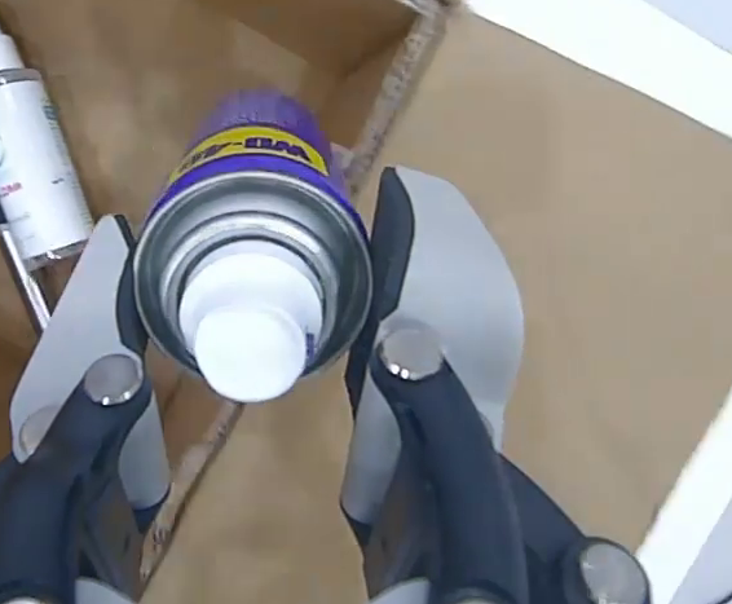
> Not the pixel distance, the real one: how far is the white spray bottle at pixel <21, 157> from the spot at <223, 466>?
7.1 inches or so.
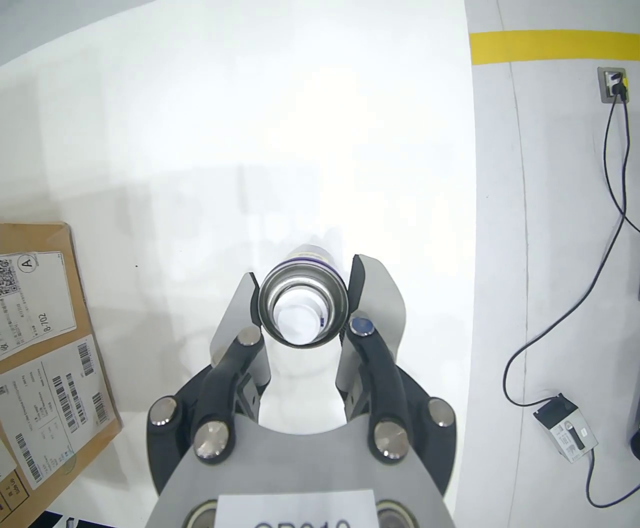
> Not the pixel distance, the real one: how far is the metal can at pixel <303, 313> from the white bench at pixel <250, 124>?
6.9 inches or so.
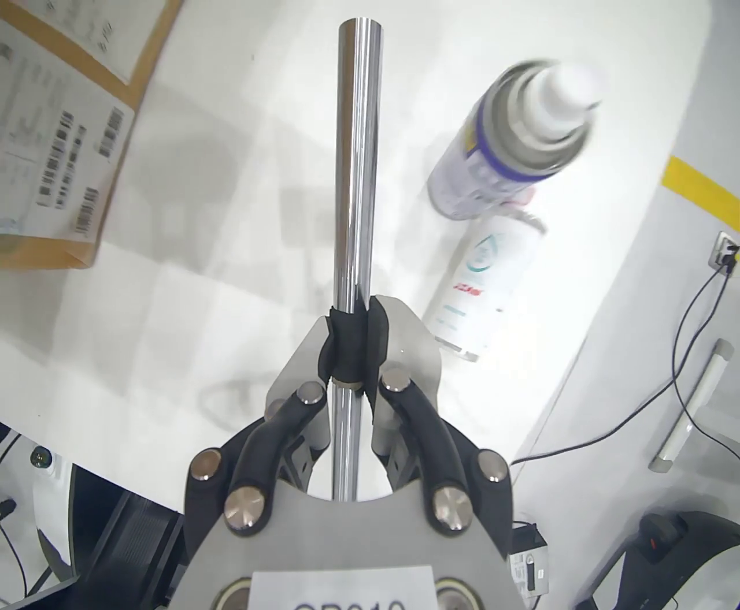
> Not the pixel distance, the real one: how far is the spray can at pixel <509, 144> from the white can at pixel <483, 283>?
3.4 inches or so.
